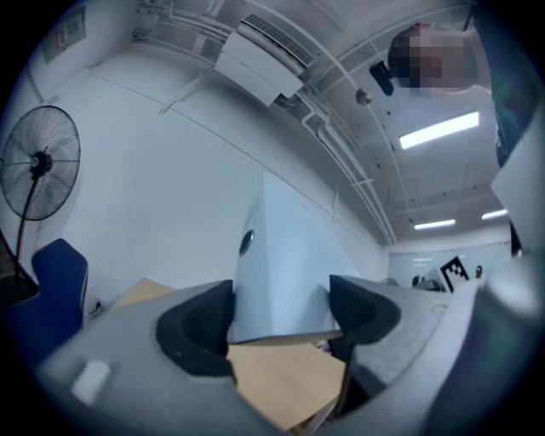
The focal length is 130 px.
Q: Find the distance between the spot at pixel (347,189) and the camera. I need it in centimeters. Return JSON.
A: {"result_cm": 258.9}
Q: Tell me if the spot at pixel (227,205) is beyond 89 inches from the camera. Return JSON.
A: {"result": false}
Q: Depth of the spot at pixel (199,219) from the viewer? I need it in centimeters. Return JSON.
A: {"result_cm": 90.0}
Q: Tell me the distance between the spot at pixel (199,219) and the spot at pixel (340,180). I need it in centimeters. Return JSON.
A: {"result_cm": 254.2}
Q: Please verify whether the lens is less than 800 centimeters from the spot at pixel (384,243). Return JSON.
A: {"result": true}
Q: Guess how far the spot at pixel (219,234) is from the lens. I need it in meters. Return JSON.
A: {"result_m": 0.975}
